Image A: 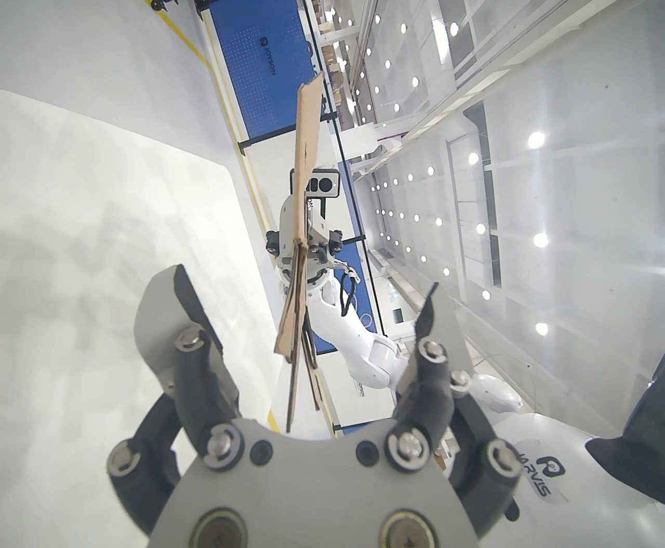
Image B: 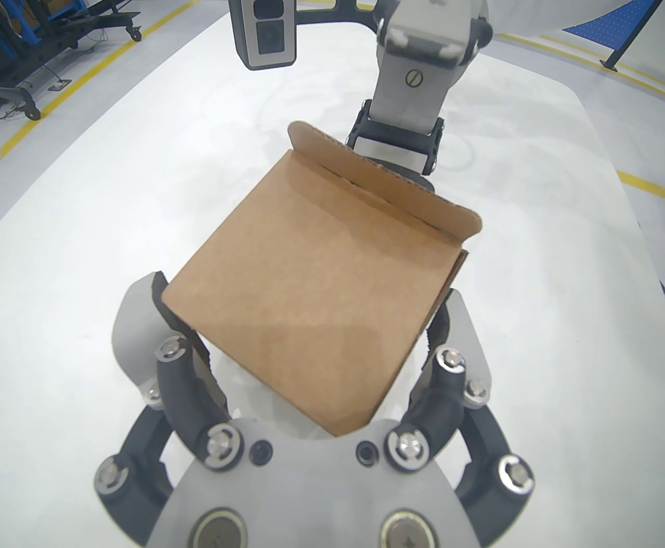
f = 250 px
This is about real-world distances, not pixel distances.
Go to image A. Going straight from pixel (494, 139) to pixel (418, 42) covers 214 centimetres.
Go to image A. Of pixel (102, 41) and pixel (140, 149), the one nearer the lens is pixel (140, 149).
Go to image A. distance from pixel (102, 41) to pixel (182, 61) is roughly 103 centimetres
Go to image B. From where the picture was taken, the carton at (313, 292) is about 9 centimetres away.
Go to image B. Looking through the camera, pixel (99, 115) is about 122 centimetres away.
